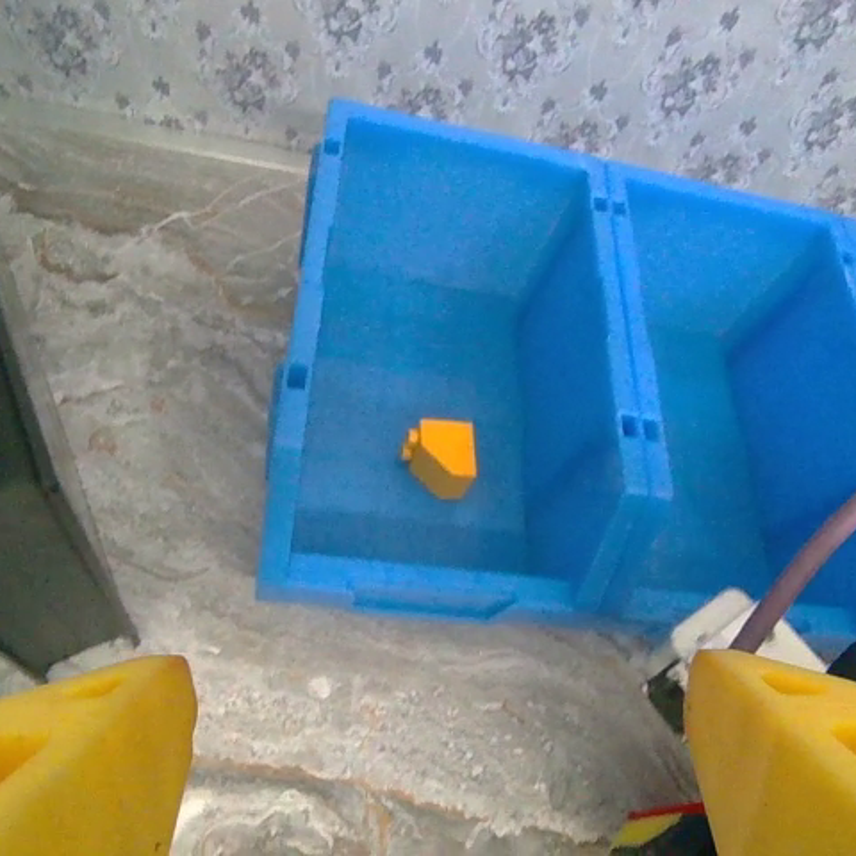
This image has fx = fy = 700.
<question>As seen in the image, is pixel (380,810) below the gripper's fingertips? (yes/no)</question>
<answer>yes</answer>
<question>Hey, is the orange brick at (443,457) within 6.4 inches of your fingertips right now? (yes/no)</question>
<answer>no</answer>
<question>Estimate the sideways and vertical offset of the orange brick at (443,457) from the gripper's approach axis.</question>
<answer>0.1 inches to the right; 3.8 inches down</answer>
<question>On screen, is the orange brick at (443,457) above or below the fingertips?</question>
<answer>above</answer>
